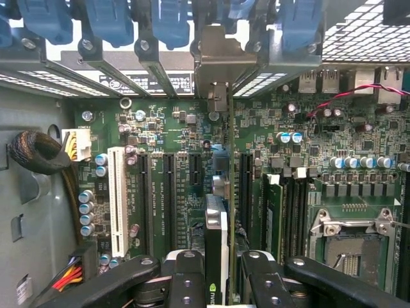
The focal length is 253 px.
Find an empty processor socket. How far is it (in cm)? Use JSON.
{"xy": [349, 246], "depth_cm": 21.6}
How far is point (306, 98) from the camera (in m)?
0.20
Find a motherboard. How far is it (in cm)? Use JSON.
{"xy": [161, 122], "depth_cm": 20.2}
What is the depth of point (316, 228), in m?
0.21
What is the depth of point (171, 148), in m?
0.20
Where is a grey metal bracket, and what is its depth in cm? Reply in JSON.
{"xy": [216, 61], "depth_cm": 9.3}
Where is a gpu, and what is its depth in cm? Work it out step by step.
Position in the image: (217, 238)
Opposite edges: (205, 249), (228, 248)
Apparent size = √((228 - 205)² + (249 - 248)²) = 23 px
True size ≈ 1.2 cm
Distance = focal length × true size / apparent size = 253 × 1.2 / 23 = 13.2 cm
